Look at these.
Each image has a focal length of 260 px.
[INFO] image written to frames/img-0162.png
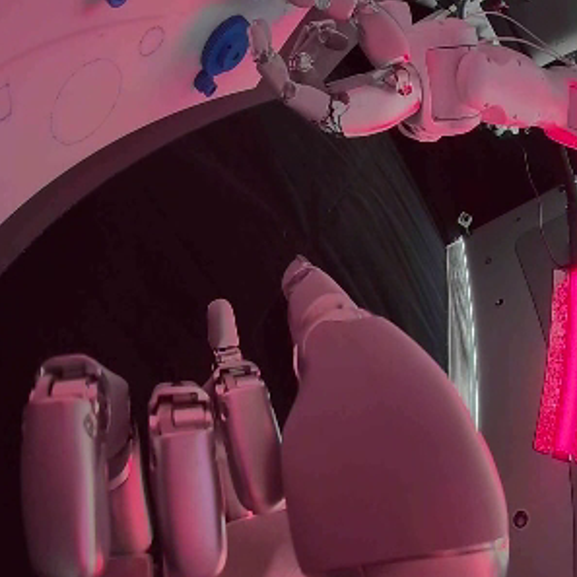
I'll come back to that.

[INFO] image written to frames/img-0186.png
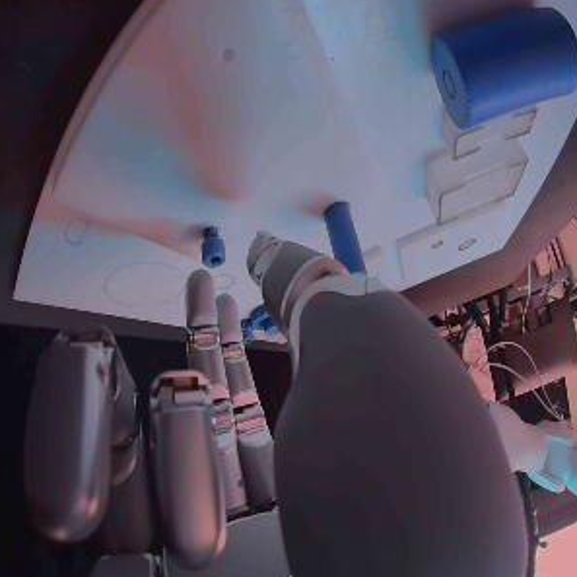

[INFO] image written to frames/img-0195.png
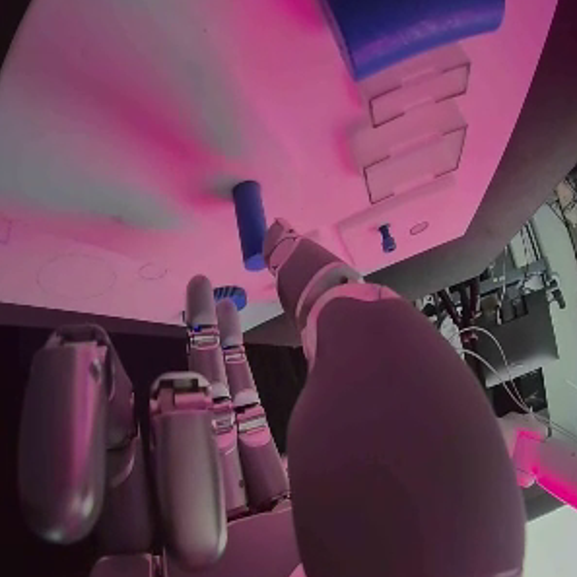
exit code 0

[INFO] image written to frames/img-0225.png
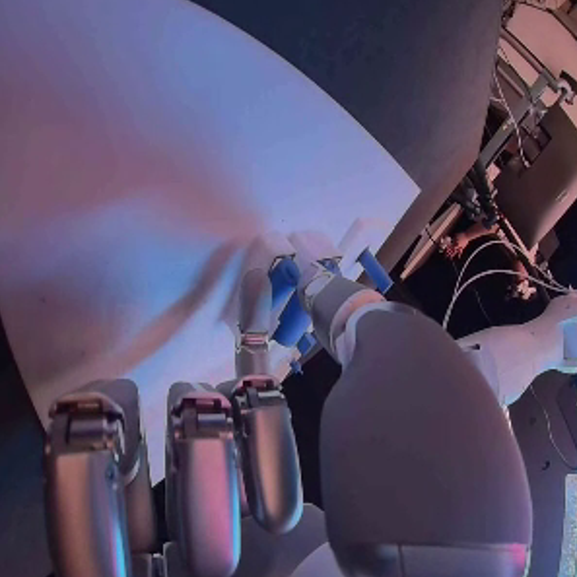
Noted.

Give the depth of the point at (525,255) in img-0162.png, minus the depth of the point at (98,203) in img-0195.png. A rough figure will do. 6 feet
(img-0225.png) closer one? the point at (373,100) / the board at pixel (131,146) the board at pixel (131,146)
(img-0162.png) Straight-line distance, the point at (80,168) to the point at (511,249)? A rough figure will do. 10 feet
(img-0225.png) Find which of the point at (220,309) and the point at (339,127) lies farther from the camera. the point at (220,309)
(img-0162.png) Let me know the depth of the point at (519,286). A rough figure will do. 6 feet
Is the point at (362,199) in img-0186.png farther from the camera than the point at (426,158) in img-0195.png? yes
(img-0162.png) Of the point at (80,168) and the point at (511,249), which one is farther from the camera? the point at (511,249)
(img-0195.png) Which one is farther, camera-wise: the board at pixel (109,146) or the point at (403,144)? the point at (403,144)
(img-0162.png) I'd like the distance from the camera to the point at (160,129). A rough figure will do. 1 foot
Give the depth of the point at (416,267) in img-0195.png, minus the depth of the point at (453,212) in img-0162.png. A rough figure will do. -7 feet
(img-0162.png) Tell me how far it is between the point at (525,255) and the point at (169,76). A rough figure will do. 9 feet
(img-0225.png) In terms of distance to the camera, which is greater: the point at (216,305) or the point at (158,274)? the point at (216,305)
